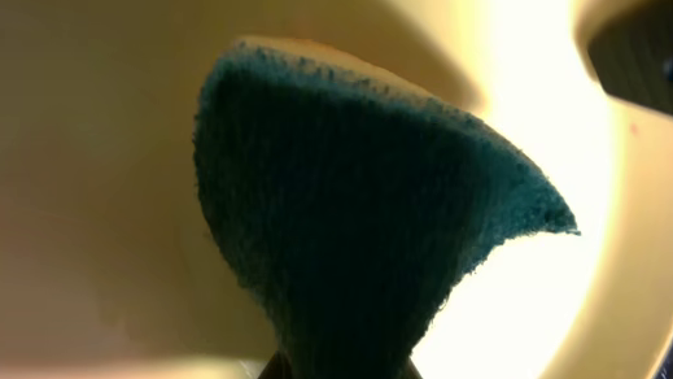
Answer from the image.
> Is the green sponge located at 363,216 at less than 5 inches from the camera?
yes
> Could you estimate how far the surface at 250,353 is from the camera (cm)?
9.7 centimetres
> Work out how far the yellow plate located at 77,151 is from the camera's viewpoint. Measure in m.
0.073 metres
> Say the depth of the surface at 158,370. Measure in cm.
9.1 centimetres
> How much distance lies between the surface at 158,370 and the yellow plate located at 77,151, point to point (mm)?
50 millimetres
